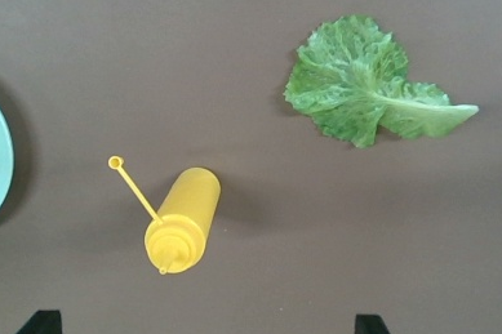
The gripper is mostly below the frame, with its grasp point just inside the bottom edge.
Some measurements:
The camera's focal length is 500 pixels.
- What planar nudge makes the fingers point straight at the green lettuce leaf (cm)?
- In the wrist camera view, aligning the jaws with the green lettuce leaf takes a move of 12.9 centimetres right and 7.8 centimetres up.
- What is the depth gap between the gripper fingertips and the green lettuce leaf, along the approach direction only (cm)?
- Projected onto the approach axis, the distance from the fingertips to the green lettuce leaf comes to 32.0 centimetres.
- gripper to the yellow squeeze bottle: go left or go right?
- The yellow squeeze bottle lies to the gripper's left.
- How far must you still advance to be level with the yellow squeeze bottle (cm)?
- The axial distance from the jaws to the yellow squeeze bottle is 22.0 centimetres.
